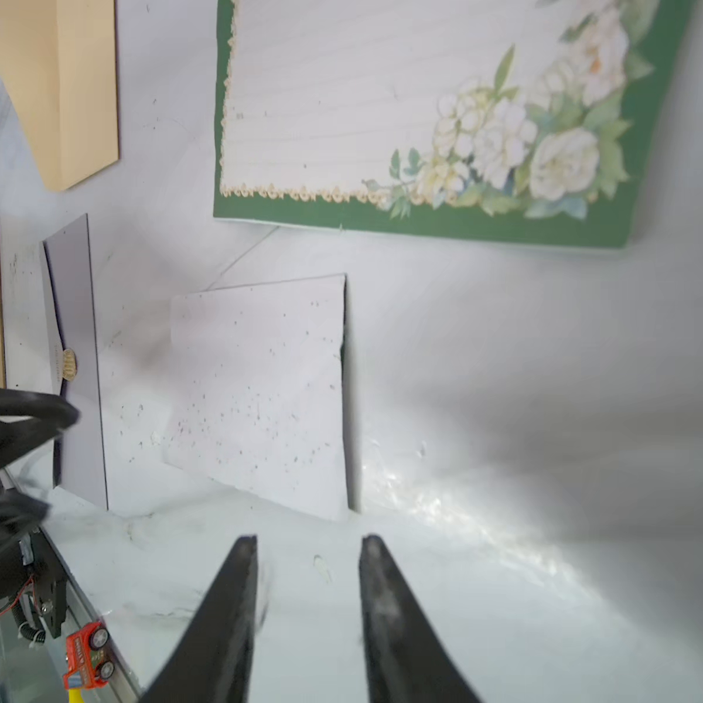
1. Exercise: find the lateral displacement from the fingertips to the white speckled letter paper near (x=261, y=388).
a) left by 2 cm
b) right by 2 cm
a
2. from the fingertips, is the lavender envelope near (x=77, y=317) under 60 cm away
a) No
b) Yes
b
3. Is the white speckled letter paper beyond where the jaws end up after a 20 cm advance along their pointing direction?
a) Yes
b) No
b
